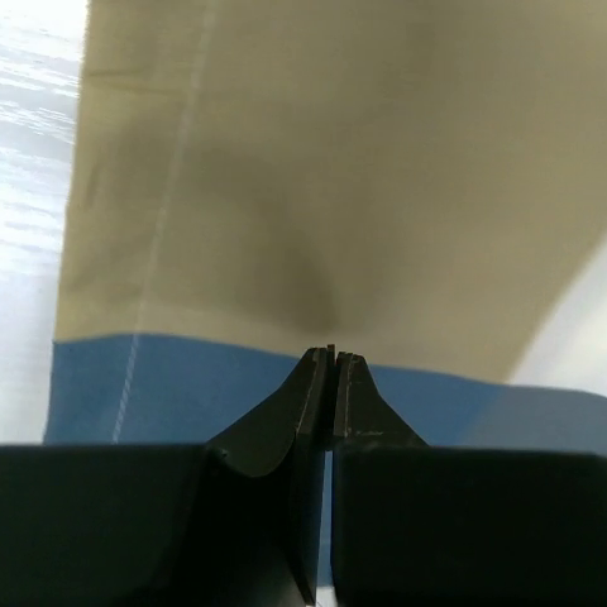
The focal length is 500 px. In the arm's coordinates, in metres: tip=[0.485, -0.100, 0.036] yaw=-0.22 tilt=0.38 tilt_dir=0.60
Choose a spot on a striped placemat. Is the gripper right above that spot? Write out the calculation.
Striped placemat: at (329, 166)
Where the gripper would land: (322, 335)
Offset right in the image ≈ 0.002 m
Offset up in the image ≈ 0.056 m
Image right, in the arm's axes = (cos(yaw), sin(yaw)) = (cos(-0.22), sin(-0.22)) = (0.976, -0.218)
Image up, in the arm's axes = (-sin(yaw), cos(yaw)) = (0.218, 0.976)
Move = offset right · image right + offset up · image up = 0.002 · (0.976, -0.218) + 0.056 · (0.218, 0.976) = (0.014, 0.054) m
New position = tip + move = (0.485, -0.100) + (0.014, 0.054) = (0.499, -0.046) m
Length of the move = √(0.014² + 0.054²) = 0.056 m
Lined up (within 0.02 m)? 0.056 ≥ 0.02, so no
